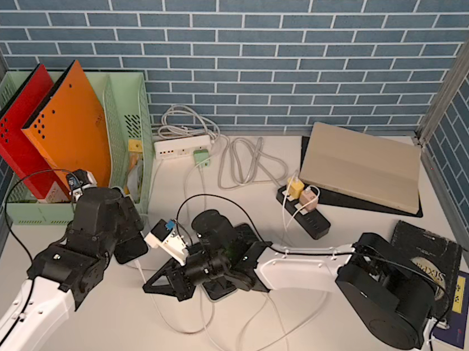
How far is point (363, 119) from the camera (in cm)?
123.9
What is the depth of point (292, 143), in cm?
121.7
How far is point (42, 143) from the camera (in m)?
0.84
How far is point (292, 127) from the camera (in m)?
1.26
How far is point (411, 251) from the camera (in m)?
0.96
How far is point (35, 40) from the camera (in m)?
1.03
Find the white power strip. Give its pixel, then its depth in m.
(178, 148), 1.149 m
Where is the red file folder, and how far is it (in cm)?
(7, 136), 84.3 cm
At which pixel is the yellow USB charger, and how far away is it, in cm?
(295, 187), 102.5 cm
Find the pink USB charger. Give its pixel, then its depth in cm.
(309, 198), 100.0 cm
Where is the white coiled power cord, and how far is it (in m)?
(240, 159), 1.179 m
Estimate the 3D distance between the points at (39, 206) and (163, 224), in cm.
36.4
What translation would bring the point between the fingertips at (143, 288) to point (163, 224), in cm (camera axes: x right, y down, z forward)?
4.3, -13.1, -3.3
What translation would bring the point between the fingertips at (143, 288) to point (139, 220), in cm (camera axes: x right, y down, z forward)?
0.6, -14.4, -7.6
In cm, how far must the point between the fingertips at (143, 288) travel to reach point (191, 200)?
19.9
